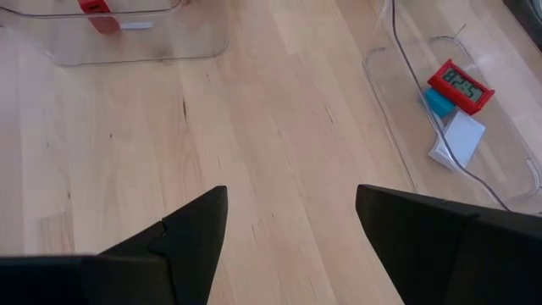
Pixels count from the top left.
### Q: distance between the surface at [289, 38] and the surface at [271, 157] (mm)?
170 mm

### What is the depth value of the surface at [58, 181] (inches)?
11.7 in

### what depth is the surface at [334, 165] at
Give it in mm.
313 mm

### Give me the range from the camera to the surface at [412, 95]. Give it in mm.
346 mm

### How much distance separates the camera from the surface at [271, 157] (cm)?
31.4 cm

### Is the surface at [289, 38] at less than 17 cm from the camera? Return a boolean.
false

